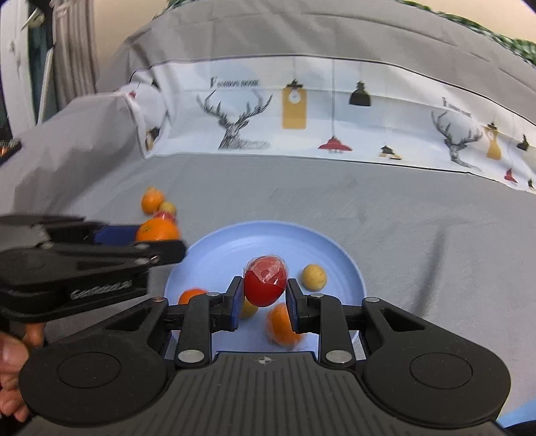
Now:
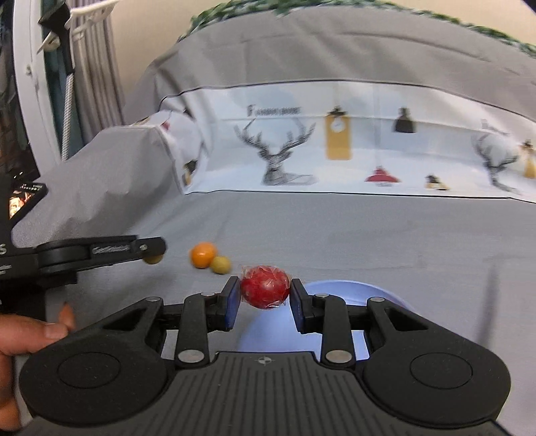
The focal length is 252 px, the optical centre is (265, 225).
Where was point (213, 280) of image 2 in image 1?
hidden
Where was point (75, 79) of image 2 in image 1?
[55, 54]
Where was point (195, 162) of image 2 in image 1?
[158, 129]
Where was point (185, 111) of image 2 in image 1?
[153, 83]
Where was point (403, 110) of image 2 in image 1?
[360, 84]
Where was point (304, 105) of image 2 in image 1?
[263, 78]
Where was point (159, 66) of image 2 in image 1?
[133, 42]
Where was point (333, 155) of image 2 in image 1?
[288, 125]
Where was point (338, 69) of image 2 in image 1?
[298, 46]
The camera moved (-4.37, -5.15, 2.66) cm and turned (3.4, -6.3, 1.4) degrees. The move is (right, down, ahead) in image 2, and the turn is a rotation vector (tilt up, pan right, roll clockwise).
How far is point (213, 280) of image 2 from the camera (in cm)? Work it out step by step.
Same point in image 1: hidden, so can't triangulate
Depth ≈ 34.2 cm
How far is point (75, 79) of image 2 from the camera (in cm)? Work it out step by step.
Same point in image 1: (55, 54)
Lens distortion: too large to triangulate
Depth ≈ 51.7 cm
